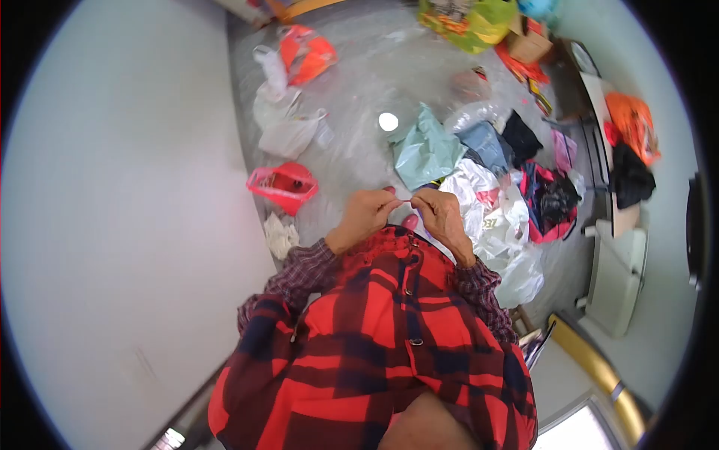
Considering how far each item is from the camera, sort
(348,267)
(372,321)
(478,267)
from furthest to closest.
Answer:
(348,267) → (478,267) → (372,321)

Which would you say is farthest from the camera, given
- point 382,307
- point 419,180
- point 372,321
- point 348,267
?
point 419,180

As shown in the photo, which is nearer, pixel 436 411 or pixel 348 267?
pixel 436 411

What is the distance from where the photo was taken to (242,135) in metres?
1.270

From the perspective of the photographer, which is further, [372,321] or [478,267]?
[478,267]

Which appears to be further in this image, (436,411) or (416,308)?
(416,308)

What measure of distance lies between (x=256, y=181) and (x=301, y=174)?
0.239 meters

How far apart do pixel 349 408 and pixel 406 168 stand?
41.67 inches

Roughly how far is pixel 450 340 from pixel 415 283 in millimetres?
139

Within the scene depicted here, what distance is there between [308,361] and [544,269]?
1.522 metres

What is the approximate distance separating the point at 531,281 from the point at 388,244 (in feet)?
3.453

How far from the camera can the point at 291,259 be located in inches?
15.76

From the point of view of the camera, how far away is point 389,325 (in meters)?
0.255

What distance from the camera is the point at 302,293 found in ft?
1.222

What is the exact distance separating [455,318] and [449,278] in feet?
0.469

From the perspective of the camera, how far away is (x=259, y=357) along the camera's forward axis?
19.4 centimetres

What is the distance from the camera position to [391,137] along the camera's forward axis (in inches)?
42.99

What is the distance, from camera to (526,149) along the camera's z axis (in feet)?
3.334

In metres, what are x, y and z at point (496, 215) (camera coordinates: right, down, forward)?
(0.774, -0.084, 1.052)

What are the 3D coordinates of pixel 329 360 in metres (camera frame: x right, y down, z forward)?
(-0.019, 0.119, 0.190)

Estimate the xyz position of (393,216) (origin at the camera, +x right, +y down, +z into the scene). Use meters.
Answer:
(0.250, -0.088, 1.329)

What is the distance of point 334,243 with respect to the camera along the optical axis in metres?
0.375

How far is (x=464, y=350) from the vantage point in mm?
217
